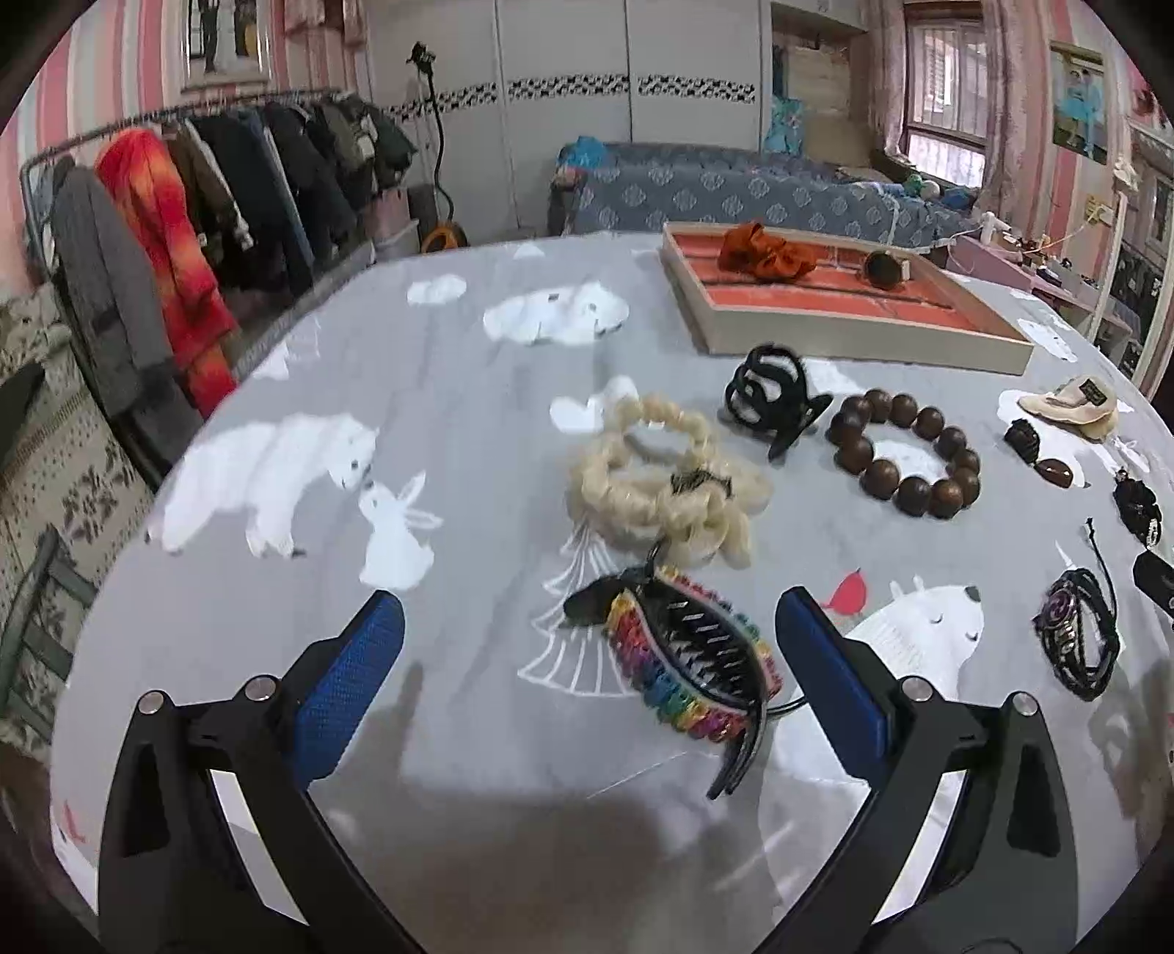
Turn the image upside down: which of the orange fabric scrunchie @ (756,253) or the cream scrunchie @ (698,521) would now appear lower?
A: the orange fabric scrunchie B: the cream scrunchie
A
With two side-by-side cameras at this spot, which would have the bigger pixel offset between views: the orange fabric scrunchie @ (756,253) or the cream scrunchie @ (698,521)?
A: the orange fabric scrunchie B: the cream scrunchie
B
A robot reported the cream scrunchie @ (698,521) as the more distant object compared with the orange fabric scrunchie @ (756,253). Was that report accurate?
A: no B: yes
A
